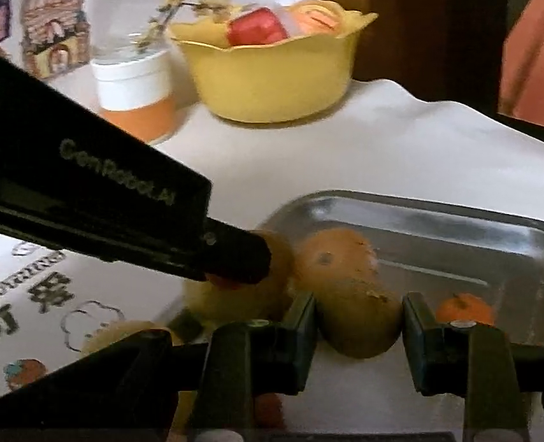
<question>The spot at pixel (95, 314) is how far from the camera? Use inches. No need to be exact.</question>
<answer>Somewhere near 11in.</answer>
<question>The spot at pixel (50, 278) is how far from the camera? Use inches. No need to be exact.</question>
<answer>Somewhere near 12in.</answer>
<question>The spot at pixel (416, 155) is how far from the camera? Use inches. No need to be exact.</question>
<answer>Somewhere near 16in.</answer>
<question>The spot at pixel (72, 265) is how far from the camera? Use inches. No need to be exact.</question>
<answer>Somewhere near 13in.</answer>
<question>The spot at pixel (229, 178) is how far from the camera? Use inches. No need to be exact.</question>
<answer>Somewhere near 16in.</answer>
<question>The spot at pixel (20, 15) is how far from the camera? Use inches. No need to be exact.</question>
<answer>Somewhere near 15in.</answer>
